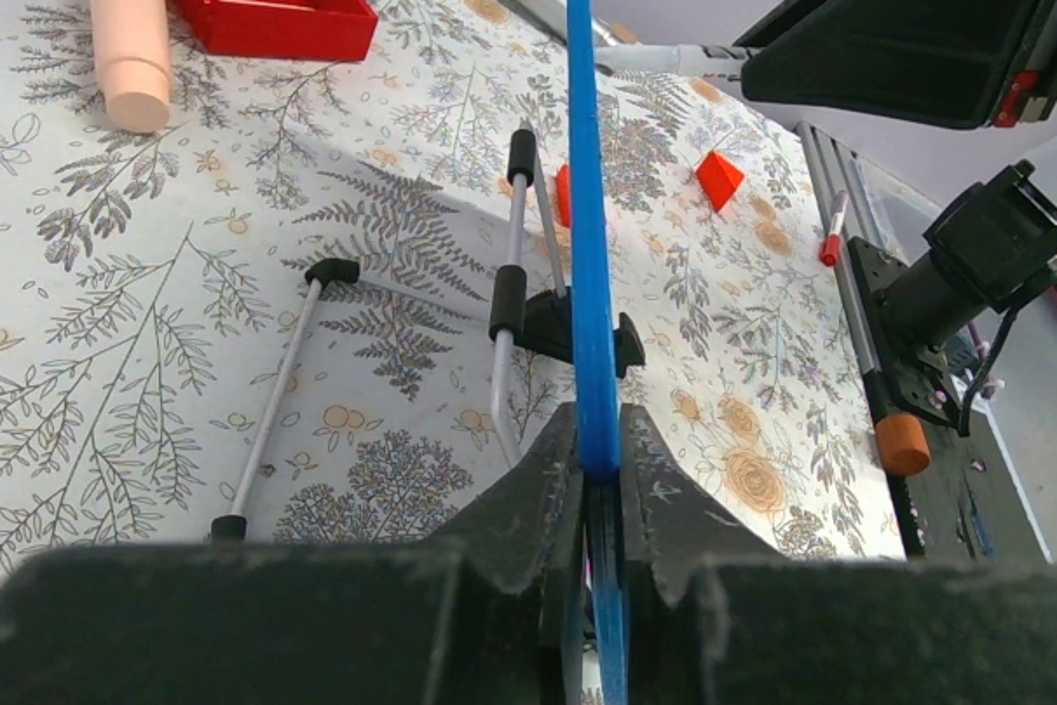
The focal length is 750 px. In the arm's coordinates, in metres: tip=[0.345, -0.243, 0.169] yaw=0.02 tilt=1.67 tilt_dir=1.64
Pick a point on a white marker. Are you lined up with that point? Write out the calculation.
White marker: pixel (703, 61)
Going straight down, the gripper lands at: (378, 694)
Gap right in the image: about 0.024 m
Gap up in the image: about 0.143 m
Image right, in the arm's axes = (cos(yaw), sin(yaw)) = (cos(0.02), sin(0.02)) = (1.000, 0.020)
Image up, in the arm's axes = (-sin(yaw), cos(yaw)) = (-0.020, 1.000)
Move = gap right * image right + gap up * image up = 0.024 * (1.000, 0.020) + 0.143 * (-0.020, 1.000) = (0.021, 0.143) m
Target = tip + move = (0.345, -0.243) + (0.021, 0.143) = (0.366, -0.100) m
Length of the move = sqrt(0.021^2 + 0.143^2) = 0.145 m
Lined up (within 0.02 m)? 0.145 >= 0.02, so no
